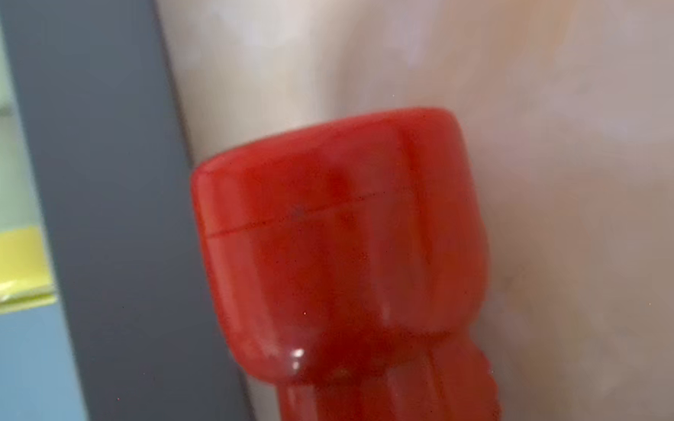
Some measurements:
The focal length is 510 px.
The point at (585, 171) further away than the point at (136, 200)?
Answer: no
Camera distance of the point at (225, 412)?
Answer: 5.2 inches
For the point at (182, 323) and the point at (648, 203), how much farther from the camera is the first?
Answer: 1.9 inches
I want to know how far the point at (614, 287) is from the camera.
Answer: 3.3 inches
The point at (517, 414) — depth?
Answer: 3.8 inches
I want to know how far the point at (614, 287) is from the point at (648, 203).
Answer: 0.6 inches
